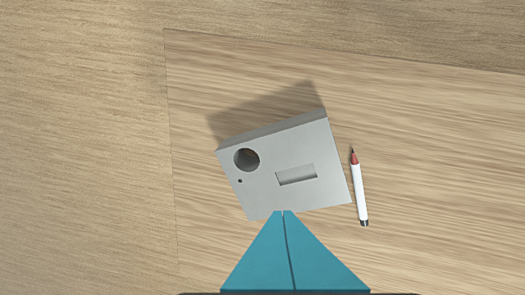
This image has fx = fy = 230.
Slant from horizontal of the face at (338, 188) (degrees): 0
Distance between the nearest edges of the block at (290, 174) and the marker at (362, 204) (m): 0.009
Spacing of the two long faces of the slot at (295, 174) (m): 0.024
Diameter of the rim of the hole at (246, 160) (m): 0.040
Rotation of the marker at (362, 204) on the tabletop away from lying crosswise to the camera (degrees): 73
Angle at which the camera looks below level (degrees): 63
